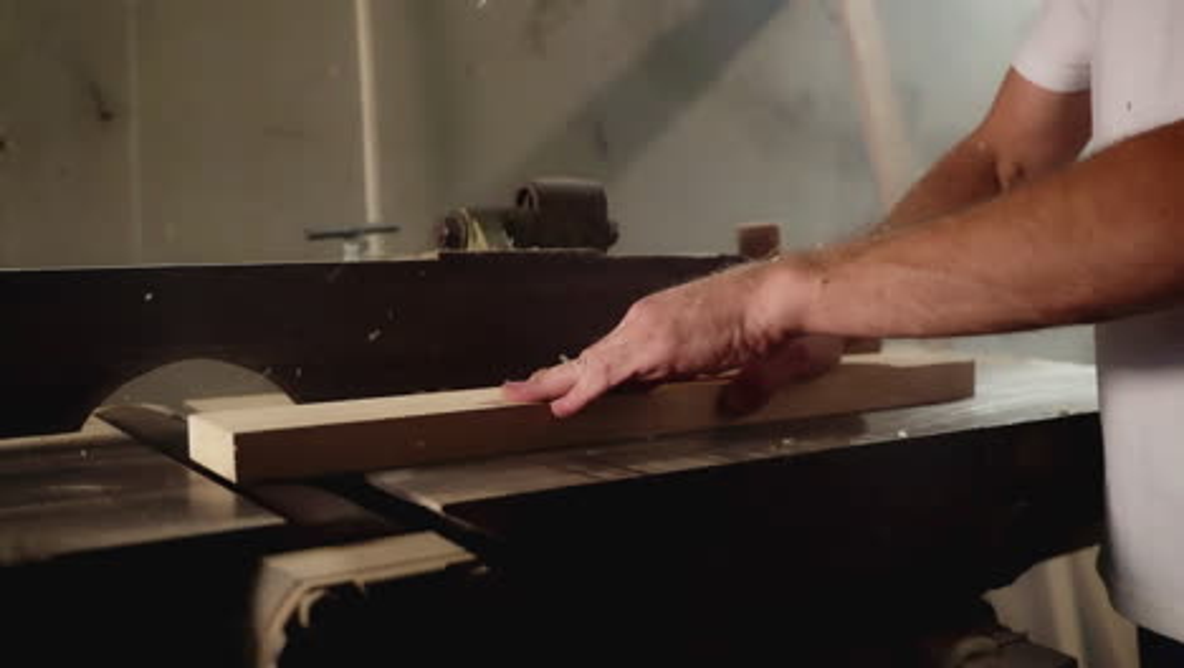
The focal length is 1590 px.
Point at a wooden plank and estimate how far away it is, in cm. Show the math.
Pixel: (532, 428)
Edges: (191, 451), (972, 383)
Size in the image = √((972 - 191)² + (451 - 383)²) = 784 px
True size ≈ 48.0 cm
Depth = focal length · true size / size in the image = 1590 · 48.0 / 784 = 97.3 cm
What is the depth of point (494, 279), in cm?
126.5
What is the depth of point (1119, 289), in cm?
86.3
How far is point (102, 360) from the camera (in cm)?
110.9
